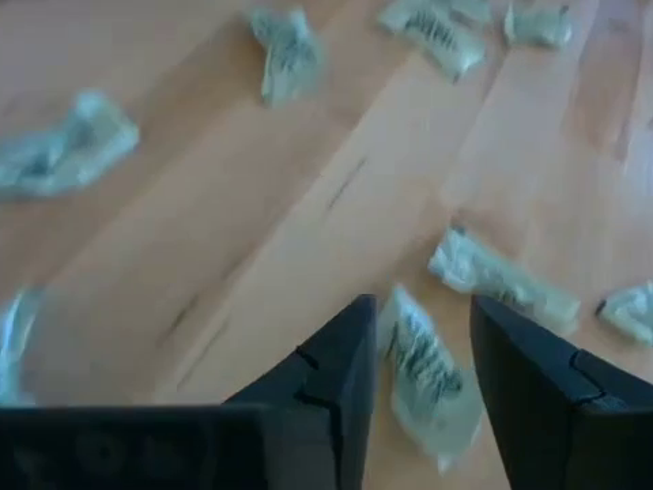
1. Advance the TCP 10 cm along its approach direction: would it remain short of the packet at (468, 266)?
no
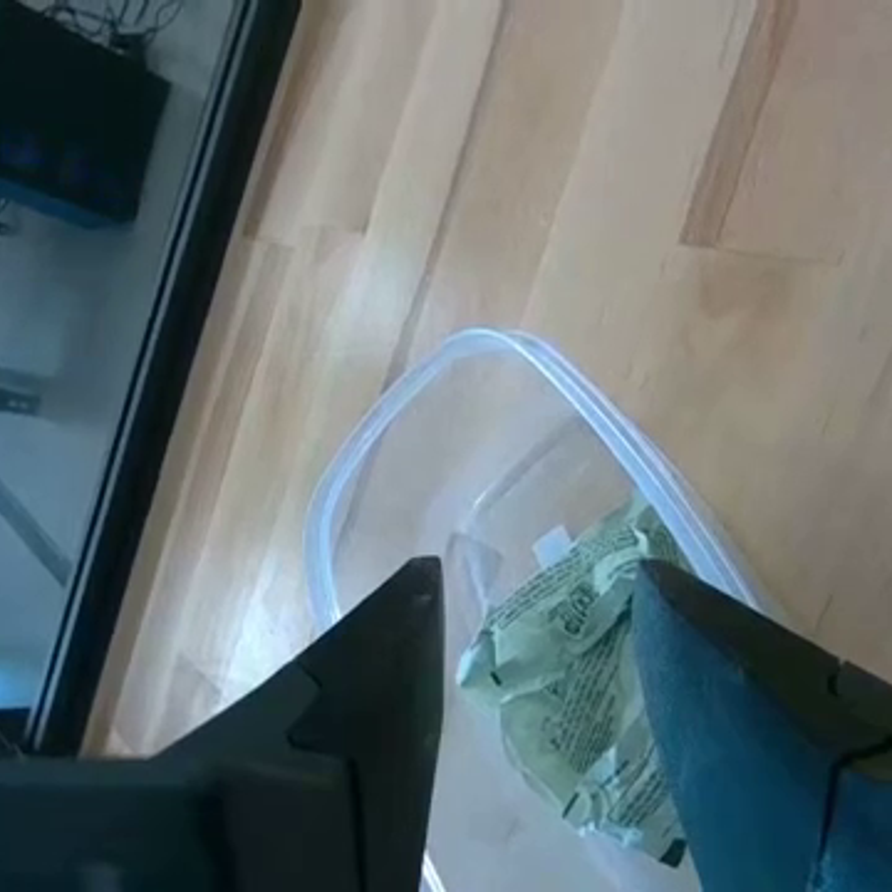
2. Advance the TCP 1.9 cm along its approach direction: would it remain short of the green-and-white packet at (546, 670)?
yes
